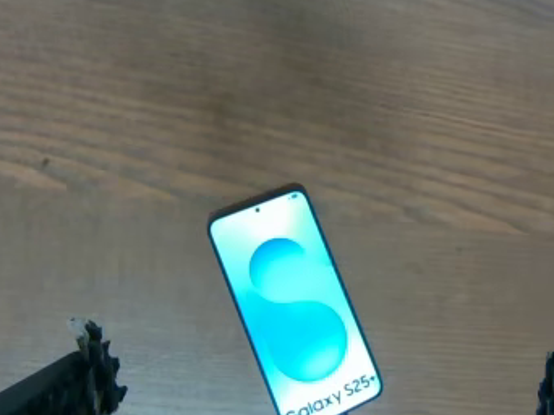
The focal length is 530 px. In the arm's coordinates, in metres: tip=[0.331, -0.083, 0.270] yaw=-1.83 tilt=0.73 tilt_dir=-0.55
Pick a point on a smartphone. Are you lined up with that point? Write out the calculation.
Smartphone: pixel (302, 325)
Going straight down, the gripper lands at: (224, 343)
Error right in the image ~ 0.051 m
Error up in the image ~ 0.014 m
Image right, in the arm's axes = (cos(yaw), sin(yaw)) = (cos(-1.83), sin(-1.83)) = (-0.256, -0.967)
Image up, in the arm's axes = (-sin(yaw), cos(yaw)) = (0.967, -0.256)
Move = error right * image right + error up * image up = 0.051 * (-0.256, -0.967) + 0.014 * (0.967, -0.256) = (0.000, -0.053) m
Target = tip + move = (0.331, -0.083) + (0.000, -0.053) = (0.331, -0.136) m
Distance to move = sqrt(0.000**2 + (-0.053)**2) = 0.053 m
Lined up (within 0.02 m)? 0.053 >= 0.02, so no
